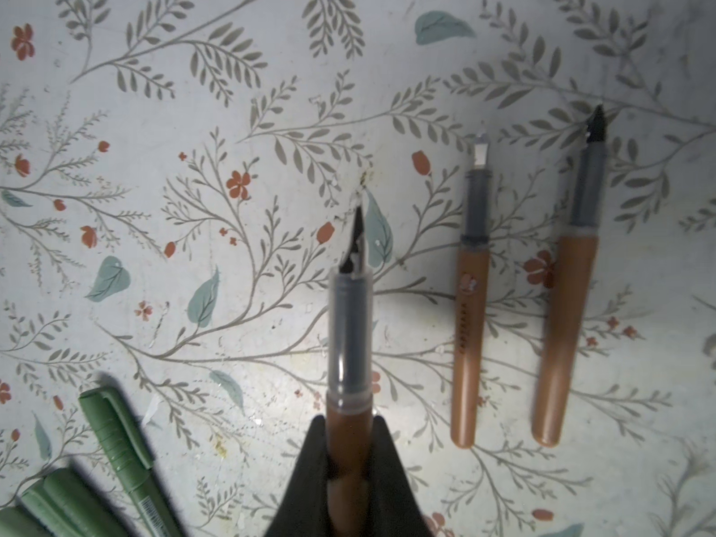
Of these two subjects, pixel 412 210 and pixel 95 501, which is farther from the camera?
pixel 95 501

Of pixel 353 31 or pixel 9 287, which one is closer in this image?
pixel 353 31

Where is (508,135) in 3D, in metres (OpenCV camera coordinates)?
(0.059, -0.049, 0.119)

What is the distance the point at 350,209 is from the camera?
0.441ft

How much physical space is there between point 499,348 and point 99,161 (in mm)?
217

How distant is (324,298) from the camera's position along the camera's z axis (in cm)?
14.3

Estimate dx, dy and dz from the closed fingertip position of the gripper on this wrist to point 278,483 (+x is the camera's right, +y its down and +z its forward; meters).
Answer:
(-0.042, 0.058, 0.066)

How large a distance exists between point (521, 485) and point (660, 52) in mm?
167

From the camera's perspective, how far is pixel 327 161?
0.134m

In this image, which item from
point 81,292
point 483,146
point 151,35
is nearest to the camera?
point 483,146

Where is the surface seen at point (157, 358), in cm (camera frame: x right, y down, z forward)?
(-11.2, 4.7, 16.6)

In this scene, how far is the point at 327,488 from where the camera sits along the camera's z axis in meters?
0.066

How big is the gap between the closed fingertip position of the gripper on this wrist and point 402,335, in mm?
52

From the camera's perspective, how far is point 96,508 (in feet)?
0.609

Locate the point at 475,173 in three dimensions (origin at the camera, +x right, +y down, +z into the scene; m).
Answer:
(0.044, -0.034, 0.114)

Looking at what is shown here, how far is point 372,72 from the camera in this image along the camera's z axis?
0.410ft

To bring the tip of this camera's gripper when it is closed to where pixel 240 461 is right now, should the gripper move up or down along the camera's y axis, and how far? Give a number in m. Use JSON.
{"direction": "down", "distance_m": 0.049}

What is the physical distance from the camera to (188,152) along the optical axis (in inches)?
5.74

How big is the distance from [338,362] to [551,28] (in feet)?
0.441

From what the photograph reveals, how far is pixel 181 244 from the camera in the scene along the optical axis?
0.154 metres

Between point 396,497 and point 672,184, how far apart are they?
138 mm

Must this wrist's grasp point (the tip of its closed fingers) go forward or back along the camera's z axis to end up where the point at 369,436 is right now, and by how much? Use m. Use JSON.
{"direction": "back", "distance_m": 0.018}

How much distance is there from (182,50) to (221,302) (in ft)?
0.375

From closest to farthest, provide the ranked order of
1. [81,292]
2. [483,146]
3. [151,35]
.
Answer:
[483,146] → [151,35] → [81,292]

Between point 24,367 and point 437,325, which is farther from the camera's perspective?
point 24,367

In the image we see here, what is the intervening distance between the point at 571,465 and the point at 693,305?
0.248ft

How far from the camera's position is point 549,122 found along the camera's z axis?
0.379ft
